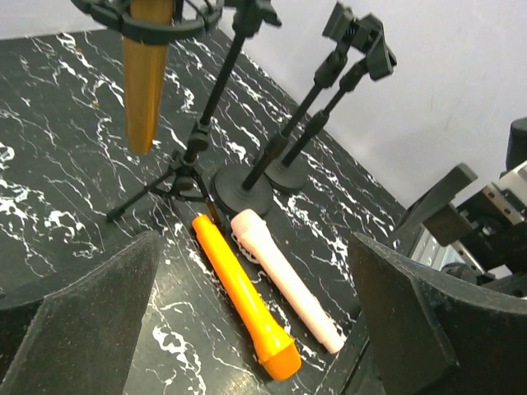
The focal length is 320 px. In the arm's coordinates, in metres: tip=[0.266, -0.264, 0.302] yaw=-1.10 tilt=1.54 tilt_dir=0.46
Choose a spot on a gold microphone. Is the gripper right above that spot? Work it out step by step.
Gold microphone: pixel (145, 61)
Where the gripper would land: (143, 361)
Offset right in the picture ≈ -0.077 m
Offset up in the picture ≈ 0.159 m
Picture right, in the arm's axes = (cos(yaw), sin(yaw)) = (cos(-1.10), sin(-1.10)) = (0.454, -0.891)
Picture up, in the arm's axes = (-sin(yaw), cos(yaw)) = (0.891, 0.454)
Move = offset right × picture right + offset up × picture up = -0.077 × (0.454, -0.891) + 0.159 × (0.891, 0.454) = (0.107, 0.141) m
Goal = tip + move = (0.266, -0.264) + (0.107, 0.141) = (0.373, -0.123) m
Distance to move = √(0.107² + 0.141²) = 0.177 m
Lined up (within 0.02 m)? 0.177 ≥ 0.02, so no
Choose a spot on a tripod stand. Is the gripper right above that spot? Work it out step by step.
Tripod stand: pixel (253, 12)
Where the gripper would land: (143, 361)
Offset right in the picture ≈ -0.013 m (measured parallel to the ground, though from here the point appears right of the landing spot)
Offset up in the picture ≈ 0.185 m
Picture right, in the arm's axes = (cos(yaw), sin(yaw)) = (cos(-1.10), sin(-1.10)) = (0.454, -0.891)
Picture up, in the arm's axes = (-sin(yaw), cos(yaw)) = (0.891, 0.454)
Move = offset right × picture right + offset up × picture up = -0.013 × (0.454, -0.891) + 0.185 × (0.891, 0.454) = (0.159, 0.096) m
Goal = tip + move = (0.266, -0.264) + (0.159, 0.096) = (0.425, -0.168) m
Distance to move = √(0.159² + 0.096²) = 0.186 m
Lined up (within 0.02 m)? 0.186 ≥ 0.02, so no
